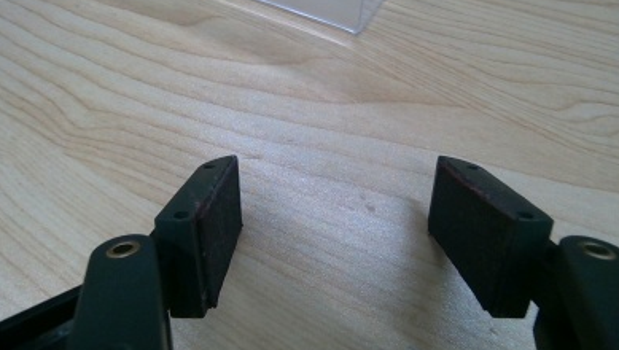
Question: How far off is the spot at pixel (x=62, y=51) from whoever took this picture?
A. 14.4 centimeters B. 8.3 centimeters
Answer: A. 14.4 centimeters

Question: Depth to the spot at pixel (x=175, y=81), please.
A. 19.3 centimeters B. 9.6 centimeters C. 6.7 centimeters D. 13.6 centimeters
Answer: D. 13.6 centimeters

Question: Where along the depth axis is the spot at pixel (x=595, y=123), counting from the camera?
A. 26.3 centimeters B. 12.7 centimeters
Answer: B. 12.7 centimeters

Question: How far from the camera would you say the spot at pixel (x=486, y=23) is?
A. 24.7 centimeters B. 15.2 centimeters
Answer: B. 15.2 centimeters

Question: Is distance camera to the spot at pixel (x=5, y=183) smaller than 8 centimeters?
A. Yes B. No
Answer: B. No

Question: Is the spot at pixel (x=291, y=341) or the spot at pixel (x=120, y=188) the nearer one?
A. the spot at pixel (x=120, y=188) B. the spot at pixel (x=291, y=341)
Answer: B. the spot at pixel (x=291, y=341)

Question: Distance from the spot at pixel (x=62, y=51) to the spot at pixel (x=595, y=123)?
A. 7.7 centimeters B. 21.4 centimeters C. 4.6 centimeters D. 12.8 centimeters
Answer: B. 21.4 centimeters

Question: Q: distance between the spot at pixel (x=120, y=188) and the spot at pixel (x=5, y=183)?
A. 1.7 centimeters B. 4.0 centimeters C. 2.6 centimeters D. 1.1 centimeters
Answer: B. 4.0 centimeters

